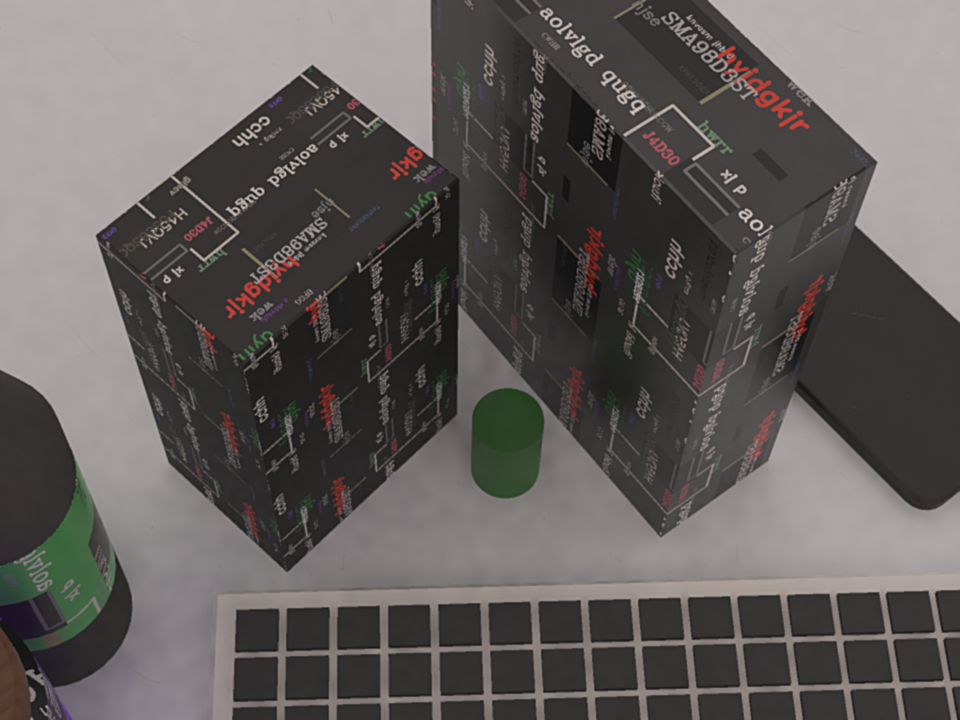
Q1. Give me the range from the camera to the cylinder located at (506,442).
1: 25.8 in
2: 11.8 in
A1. 1

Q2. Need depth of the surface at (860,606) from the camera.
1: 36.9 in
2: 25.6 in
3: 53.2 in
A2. 2

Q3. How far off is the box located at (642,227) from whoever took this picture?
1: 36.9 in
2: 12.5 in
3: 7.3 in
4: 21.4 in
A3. 4

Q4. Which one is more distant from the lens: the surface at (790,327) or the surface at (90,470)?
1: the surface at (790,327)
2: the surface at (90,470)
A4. 2

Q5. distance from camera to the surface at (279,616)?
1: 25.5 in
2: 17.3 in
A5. 1

